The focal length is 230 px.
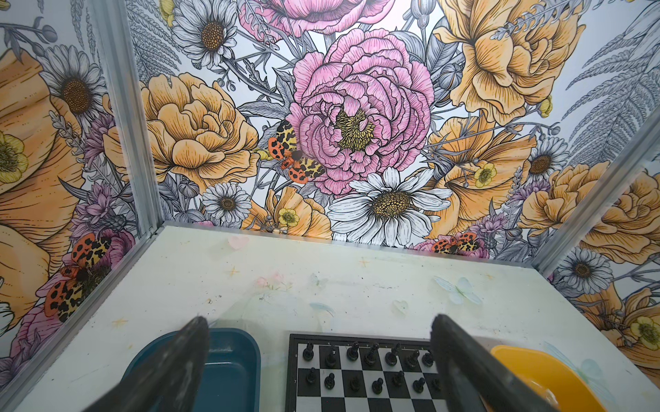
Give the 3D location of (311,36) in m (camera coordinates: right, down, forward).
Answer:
(-0.019, -0.302, 0.463)

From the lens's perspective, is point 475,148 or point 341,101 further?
point 475,148

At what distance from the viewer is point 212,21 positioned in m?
0.446

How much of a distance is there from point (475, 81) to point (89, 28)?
752 mm

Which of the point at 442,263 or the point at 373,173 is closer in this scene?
the point at 373,173

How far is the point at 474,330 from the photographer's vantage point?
1.676ft

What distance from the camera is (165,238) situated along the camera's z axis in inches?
22.49

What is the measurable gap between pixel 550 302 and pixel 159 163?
3.542ft

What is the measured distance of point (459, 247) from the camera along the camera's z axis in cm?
74.2

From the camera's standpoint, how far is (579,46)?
48.8 cm

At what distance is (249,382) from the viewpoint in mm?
351

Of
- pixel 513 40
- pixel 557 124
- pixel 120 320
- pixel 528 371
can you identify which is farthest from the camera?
pixel 557 124

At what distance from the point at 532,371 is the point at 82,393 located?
725 mm

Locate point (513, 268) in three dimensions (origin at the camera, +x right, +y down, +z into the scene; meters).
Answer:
(0.598, 0.205, 0.723)

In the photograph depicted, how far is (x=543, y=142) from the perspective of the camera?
585mm

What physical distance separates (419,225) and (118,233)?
77.5cm

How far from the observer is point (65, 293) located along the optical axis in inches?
16.47

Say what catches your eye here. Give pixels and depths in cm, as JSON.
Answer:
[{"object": "dark blue plastic tray", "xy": [232, 367], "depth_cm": 36.6}]
